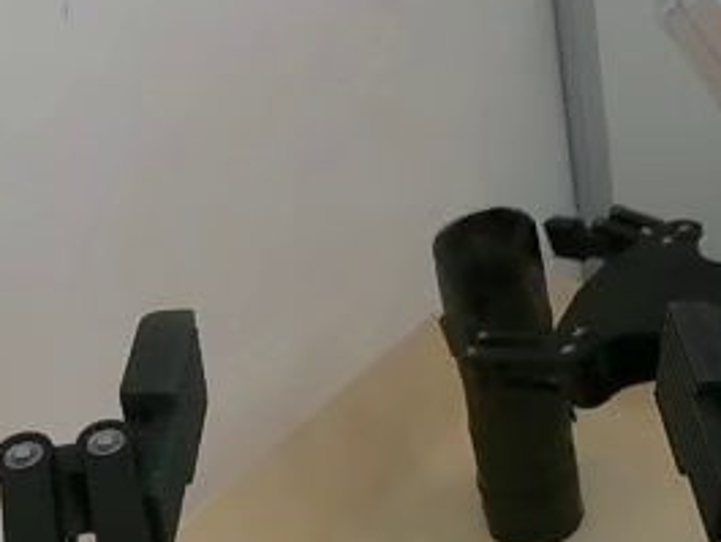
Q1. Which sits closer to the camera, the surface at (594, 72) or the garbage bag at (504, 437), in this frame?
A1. the garbage bag at (504, 437)

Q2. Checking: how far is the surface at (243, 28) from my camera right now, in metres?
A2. ~0.491 m

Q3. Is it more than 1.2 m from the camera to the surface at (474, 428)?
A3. no

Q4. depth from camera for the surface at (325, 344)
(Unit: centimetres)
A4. ~58.9 cm

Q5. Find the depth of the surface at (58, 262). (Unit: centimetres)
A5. ~43.9 cm

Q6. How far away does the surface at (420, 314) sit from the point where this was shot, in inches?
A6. ~25.8 in

